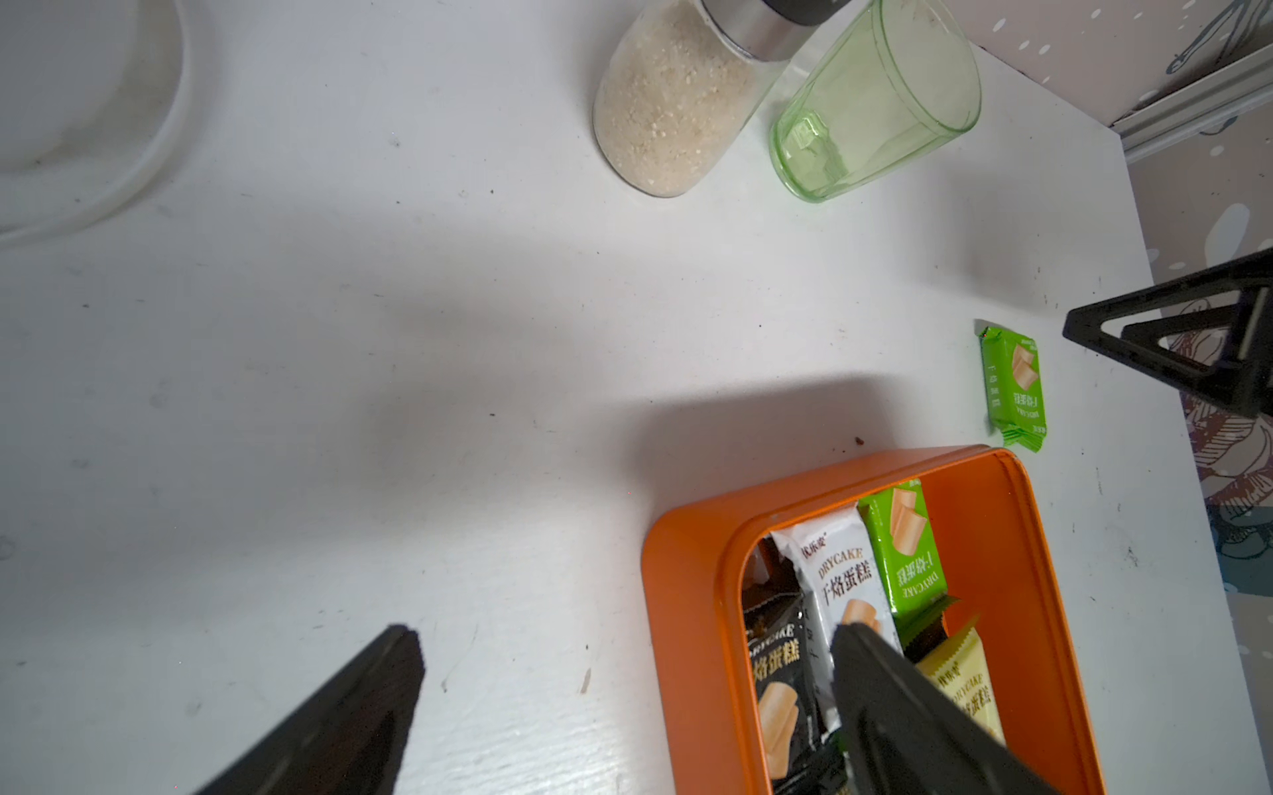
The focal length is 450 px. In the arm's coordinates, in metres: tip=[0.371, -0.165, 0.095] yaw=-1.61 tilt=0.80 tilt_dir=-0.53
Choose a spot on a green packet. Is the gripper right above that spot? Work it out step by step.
Green packet: pixel (1010, 352)
Spot straight below the gripper: (533, 578)
Gap right in the image: about 0.329 m
Gap up in the image: about 0.120 m
Image right, in the arm's axes = (cos(yaw), sin(yaw)) = (cos(-1.61), sin(-1.61)) = (-0.039, -0.999)
Image up, in the arm's axes = (-sin(yaw), cos(yaw)) = (0.999, -0.039)
Move = gap right * image right + gap up * image up = 0.329 * (-0.039, -0.999) + 0.120 * (0.999, -0.039) = (0.107, -0.333) m
Target = tip + move = (0.371, -0.165) + (0.107, -0.333) = (0.478, -0.498) m
Distance to move = sqrt(0.107^2 + (-0.333)^2) = 0.350 m
Lined up (within 0.02 m)? 0.350 >= 0.02, so no
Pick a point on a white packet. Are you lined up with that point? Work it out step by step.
White packet: pixel (829, 553)
Spot straight below the gripper: (533, 578)
Gap right in the image: about 0.115 m
Gap up in the image: about 0.006 m
Image right, in the arm's axes = (cos(yaw), sin(yaw)) = (cos(-1.61), sin(-1.61)) = (-0.039, -0.999)
Image up, in the arm's axes = (-sin(yaw), cos(yaw)) = (0.999, -0.039)
Move = gap right * image right + gap up * image up = 0.115 * (-0.039, -0.999) + 0.006 * (0.999, -0.039) = (0.002, -0.115) m
Target = tip + move = (0.371, -0.165) + (0.002, -0.115) = (0.373, -0.280) m
Distance to move = sqrt(0.002^2 + (-0.115)^2) = 0.115 m
Lined up (within 0.02 m)? 0.115 >= 0.02, so no
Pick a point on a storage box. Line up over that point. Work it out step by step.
Storage box: pixel (988, 528)
Spot straight below the gripper: (533, 578)
Gap right in the image: about 0.229 m
Gap up in the image: about 0.012 m
Image right, in the arm's axes = (cos(yaw), sin(yaw)) = (cos(-1.61), sin(-1.61)) = (-0.039, -0.999)
Image up, in the arm's axes = (-sin(yaw), cos(yaw)) = (0.999, -0.039)
Move = gap right * image right + gap up * image up = 0.229 * (-0.039, -0.999) + 0.012 * (0.999, -0.039) = (0.003, -0.229) m
Target = tip + move = (0.371, -0.165) + (0.003, -0.229) = (0.374, -0.394) m
Distance to move = sqrt(0.003^2 + (-0.229)^2) = 0.229 m
Lined up before the move (within 0.02 m)? 0.229 >= 0.02, so no
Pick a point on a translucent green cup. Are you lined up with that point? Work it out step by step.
Translucent green cup: pixel (886, 101)
Spot straight below the gripper: (533, 578)
Gap right in the image: about 0.131 m
Gap up in the image: about 0.187 m
Image right, in the arm's axes = (cos(yaw), sin(yaw)) = (cos(-1.61), sin(-1.61)) = (-0.039, -0.999)
Image up, in the arm's axes = (-sin(yaw), cos(yaw)) = (0.999, -0.039)
Move = gap right * image right + gap up * image up = 0.131 * (-0.039, -0.999) + 0.187 * (0.999, -0.039) = (0.182, -0.138) m
Target = tip + move = (0.371, -0.165) + (0.182, -0.138) = (0.553, -0.303) m
Distance to move = sqrt(0.182^2 + (-0.138)^2) = 0.228 m
Lined up (within 0.02 m)? 0.228 >= 0.02, so no
